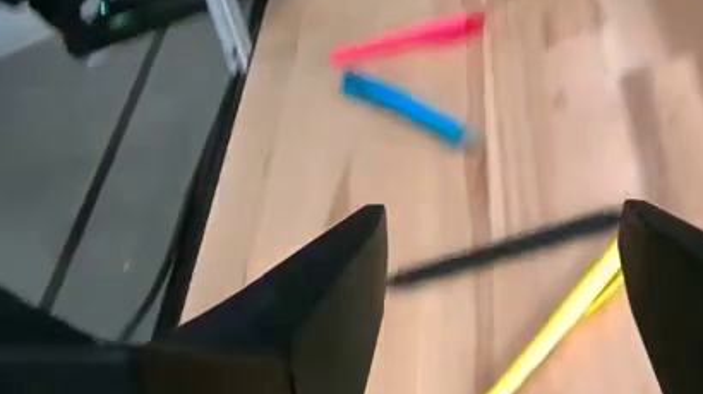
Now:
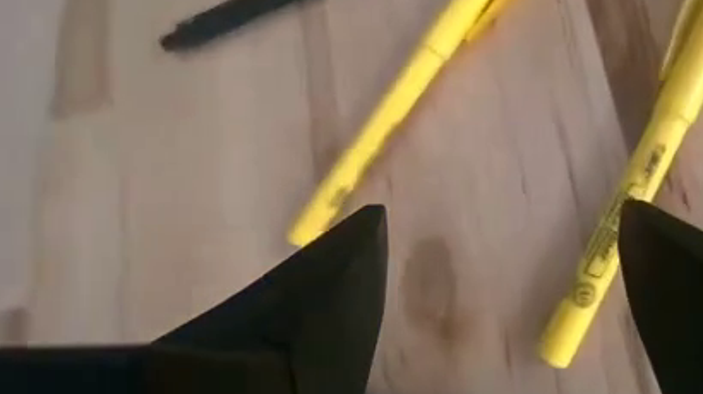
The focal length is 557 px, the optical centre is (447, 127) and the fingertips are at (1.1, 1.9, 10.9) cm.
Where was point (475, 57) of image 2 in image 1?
[590, 327]
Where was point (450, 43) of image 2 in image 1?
[573, 316]
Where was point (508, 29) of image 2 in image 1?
[614, 312]
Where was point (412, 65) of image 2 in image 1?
[547, 326]
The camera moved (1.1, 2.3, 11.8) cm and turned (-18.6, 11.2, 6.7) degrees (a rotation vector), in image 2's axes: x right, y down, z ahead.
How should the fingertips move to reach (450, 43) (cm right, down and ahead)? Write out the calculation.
In image 1: (573, 316)
Lens distortion: small
Corrected for the turn = (573, 316) rotated by (18.6, -11.2, -6.7) degrees = (467, 118)
Shift in y = 118 - 43 = 75 px
Pixels from centre = 118 - 127 = -9 px
Depth = (focal length · move down - pixels from centre · move ahead) / shift = (557 · 2.3 - (-9) · 11.8) / 75 = (1281.1 - (-106.2)) / 75 = 1387.3 / 75 = 18.5 cm
Right of the camera = (x - centre x) · depth / focal length = (450 - 447) · 18.5 / 557 = 0.1 cm
Down from the camera = (y - centre y) · depth / focal length = (43 - 127) · 18.5 / 557 = -2.8 cm
Offset = (right, down, depth) - fingertips = (0.1, -2.8, 18.5) - (1.1, 1.9, 10.9) = (-1.0, -4.7, 7.6) cm
If I closed now, would that point be between the fingertips? no
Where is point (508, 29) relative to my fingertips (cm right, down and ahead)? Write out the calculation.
In image 1: (614, 312)
Lens distortion: small
Corrected for the turn = (614, 312) rotated by (18.6, -11.2, -6.7) degrees = (503, 109)
Shift in y = 109 - 29 = 80 px
Pixels from centre = 109 - 127 = -18 px
Depth = (focal length · move down - pixels from centre · move ahead) / shift = (557 · 2.3 - (-18) · 11.8) / 80 = (1281.1 - (-212.4)) / 80 = 1493.5 / 80 = 18.7 cm
Right of the camera = (x - centre x) · depth / focal length = (508 - 447) · 18.7 / 557 = 2.0 cm
Down from the camera = (y - centre y) · depth / focal length = (29 - 127) · 18.7 / 557 = -3.3 cm
Offset = (right, down, depth) - fingertips = (2.0, -3.3, 18.7) - (1.1, 1.9, 10.9) = (0.9, -5.2, 7.8) cm
If I closed now, would that point be between the fingertips? no
